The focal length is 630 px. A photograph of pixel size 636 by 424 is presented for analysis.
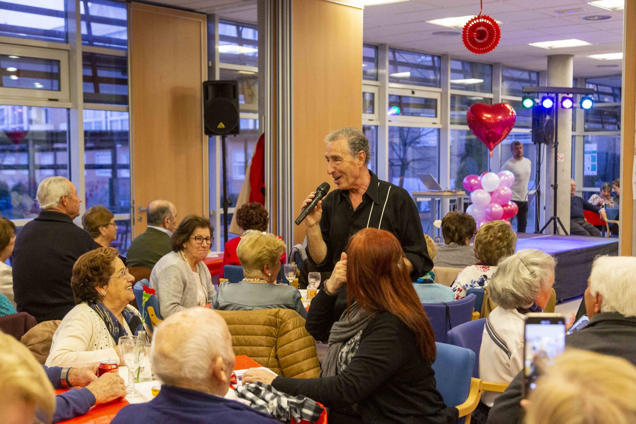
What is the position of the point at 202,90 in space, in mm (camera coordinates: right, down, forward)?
(-1442, -1518, 7926)

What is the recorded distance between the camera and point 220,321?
65.7 inches

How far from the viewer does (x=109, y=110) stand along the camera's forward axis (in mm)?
7453

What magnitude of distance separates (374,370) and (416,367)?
17 cm

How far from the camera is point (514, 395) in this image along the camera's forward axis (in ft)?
6.08

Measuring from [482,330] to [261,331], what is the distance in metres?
1.15

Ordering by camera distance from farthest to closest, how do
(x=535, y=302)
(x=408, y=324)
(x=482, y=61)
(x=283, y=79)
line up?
1. (x=482, y=61)
2. (x=283, y=79)
3. (x=535, y=302)
4. (x=408, y=324)

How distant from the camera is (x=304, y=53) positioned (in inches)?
254

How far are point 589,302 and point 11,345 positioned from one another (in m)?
1.74

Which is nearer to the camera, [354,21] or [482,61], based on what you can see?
[354,21]

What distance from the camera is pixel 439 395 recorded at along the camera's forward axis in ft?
7.70

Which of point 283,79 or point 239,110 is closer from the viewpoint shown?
point 283,79

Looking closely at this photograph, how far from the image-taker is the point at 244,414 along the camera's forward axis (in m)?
1.58

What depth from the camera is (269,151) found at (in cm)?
644

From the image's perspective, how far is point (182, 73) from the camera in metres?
7.95

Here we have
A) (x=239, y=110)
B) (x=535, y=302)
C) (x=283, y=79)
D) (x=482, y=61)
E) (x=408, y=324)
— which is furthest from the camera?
(x=482, y=61)

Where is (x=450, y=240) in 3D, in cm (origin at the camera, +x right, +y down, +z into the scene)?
(109, 24, 521)

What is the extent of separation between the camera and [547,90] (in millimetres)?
10773

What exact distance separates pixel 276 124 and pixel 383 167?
202 inches

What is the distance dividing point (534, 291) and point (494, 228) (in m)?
1.44

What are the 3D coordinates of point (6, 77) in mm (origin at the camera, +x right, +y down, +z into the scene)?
(-3248, -1402, 6613)

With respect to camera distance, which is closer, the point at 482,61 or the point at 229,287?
the point at 229,287

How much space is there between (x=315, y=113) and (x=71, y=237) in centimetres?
320
